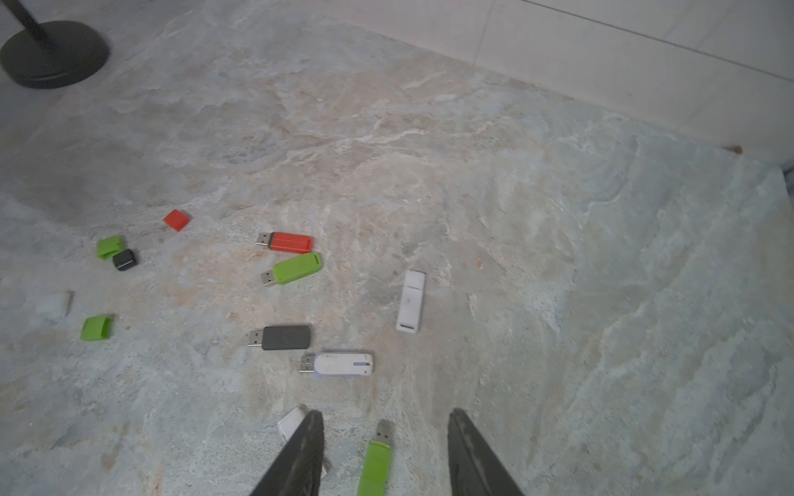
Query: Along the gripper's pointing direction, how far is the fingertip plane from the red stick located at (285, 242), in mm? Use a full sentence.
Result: Measured along the approach axis, the fingertips are short of the red stick located at (285, 242) by 197 millimeters.
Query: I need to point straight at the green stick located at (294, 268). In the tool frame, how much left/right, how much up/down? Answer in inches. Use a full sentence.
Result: The sideways and vertical offset from the gripper's axis to the green stick located at (294, 268) is 3.6 inches left and 1.5 inches down.
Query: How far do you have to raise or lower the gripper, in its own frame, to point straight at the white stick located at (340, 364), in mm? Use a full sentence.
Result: The gripper's vertical error to the white stick located at (340, 364), expressed in its own frame, is 89 millimeters down.
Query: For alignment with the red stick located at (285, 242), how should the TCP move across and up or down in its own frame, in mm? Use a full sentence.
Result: In the gripper's frame, pointing the fingers straight at the red stick located at (285, 242) calls for a shift of 103 millimeters left and 21 millimeters down.
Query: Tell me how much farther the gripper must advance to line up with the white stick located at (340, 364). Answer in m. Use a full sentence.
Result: The axial distance from the jaws to the white stick located at (340, 364) is 0.112 meters.
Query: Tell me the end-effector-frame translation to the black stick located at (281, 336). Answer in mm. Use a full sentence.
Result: Measured from the fingertips in gripper coordinates, the black stick located at (281, 336) lies 93 millimeters left, 76 millimeters down and 130 millimeters forward.
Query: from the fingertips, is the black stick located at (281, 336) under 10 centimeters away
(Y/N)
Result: N
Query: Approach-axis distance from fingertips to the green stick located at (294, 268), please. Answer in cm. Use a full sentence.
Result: The axial distance from the jaws to the green stick located at (294, 268) is 17.8 centimeters.
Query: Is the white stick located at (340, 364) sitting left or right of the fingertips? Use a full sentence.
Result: Relative to my fingers, the white stick located at (340, 364) is on my left.
